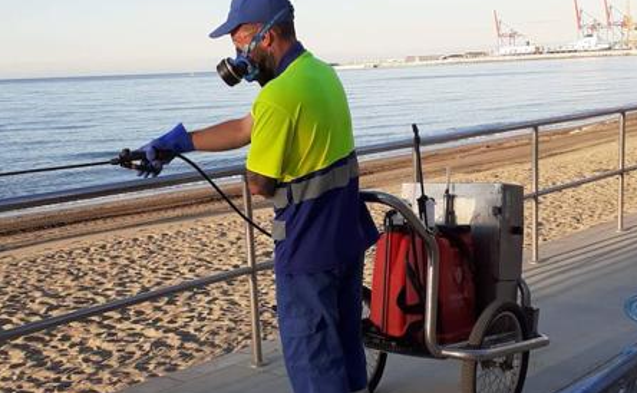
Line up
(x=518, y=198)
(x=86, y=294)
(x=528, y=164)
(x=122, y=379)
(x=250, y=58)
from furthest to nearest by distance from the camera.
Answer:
1. (x=528, y=164)
2. (x=86, y=294)
3. (x=122, y=379)
4. (x=518, y=198)
5. (x=250, y=58)

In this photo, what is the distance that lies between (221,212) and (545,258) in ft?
26.4

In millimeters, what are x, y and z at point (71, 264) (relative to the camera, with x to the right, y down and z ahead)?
(-2804, 772, 10107)

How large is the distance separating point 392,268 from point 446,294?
0.25m

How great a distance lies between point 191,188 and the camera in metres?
18.4

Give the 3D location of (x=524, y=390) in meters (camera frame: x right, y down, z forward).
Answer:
(0.96, 0.90, 4.22)

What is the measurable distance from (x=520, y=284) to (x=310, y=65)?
1.76m

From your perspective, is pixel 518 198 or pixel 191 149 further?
pixel 518 198

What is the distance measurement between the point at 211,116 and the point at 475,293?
142ft

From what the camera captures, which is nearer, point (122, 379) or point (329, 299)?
point (329, 299)

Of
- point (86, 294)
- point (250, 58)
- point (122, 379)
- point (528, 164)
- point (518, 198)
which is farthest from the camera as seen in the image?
point (528, 164)

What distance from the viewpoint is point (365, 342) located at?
3.73 meters

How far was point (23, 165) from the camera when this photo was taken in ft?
86.2

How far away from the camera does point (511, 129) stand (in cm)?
622

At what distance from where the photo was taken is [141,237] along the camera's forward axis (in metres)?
12.0

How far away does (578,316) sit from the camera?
5383 mm

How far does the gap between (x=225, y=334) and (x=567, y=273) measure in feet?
8.15

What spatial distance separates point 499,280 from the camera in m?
3.84

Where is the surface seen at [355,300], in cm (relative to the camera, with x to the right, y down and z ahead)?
(13, 36, 317)

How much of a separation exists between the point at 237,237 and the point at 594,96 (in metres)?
42.0

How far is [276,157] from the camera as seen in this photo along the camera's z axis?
2.84 m

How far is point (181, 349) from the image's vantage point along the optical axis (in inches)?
243

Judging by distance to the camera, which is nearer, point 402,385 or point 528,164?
point 402,385
